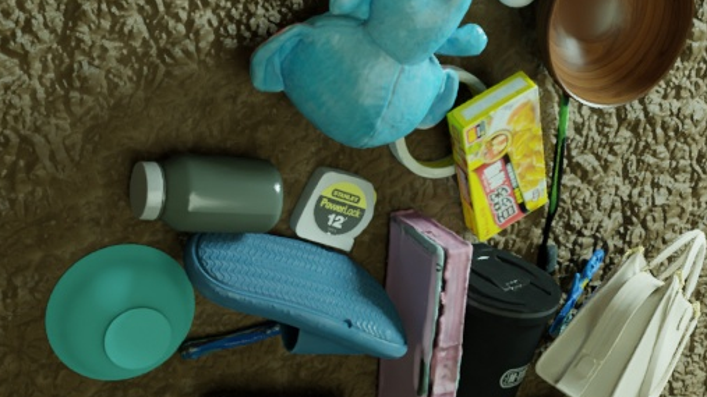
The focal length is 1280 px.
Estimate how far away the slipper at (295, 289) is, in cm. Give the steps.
Edge pixels: (183, 259), (402, 327)
Physical size across the view ≈ 18.9 cm
Apparent size = √((402 - 183)² + (327 - 259)²) = 229 px
Depth = focal length × physical size / apparent size = 1280 × 18.9 / 229 = 105.6 cm
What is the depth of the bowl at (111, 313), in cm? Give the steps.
Edge pixels: (45, 312), (194, 312)
Physical size across the view ≈ 11.8 cm
Apparent size = 194 - 45 = 149 px
Depth = focal length × physical size / apparent size = 1280 × 11.8 / 149 = 101.4 cm
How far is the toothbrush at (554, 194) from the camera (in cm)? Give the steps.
Edge pixels: (563, 94), (546, 271)
Physical size across the view ≈ 16.2 cm
Apparent size = √((563 - 546)² + (271 - 94)²) = 178 px
Depth = focal length × physical size / apparent size = 1280 × 16.2 / 178 = 116.5 cm
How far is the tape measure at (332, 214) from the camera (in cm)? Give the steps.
Edge pixels: (300, 196), (372, 220)
Physical size across the view ≈ 6.3 cm
Apparent size = √((372 - 300)² + (220 - 196)²) = 76 px
Depth = focal length × physical size / apparent size = 1280 × 6.3 / 76 = 106.1 cm
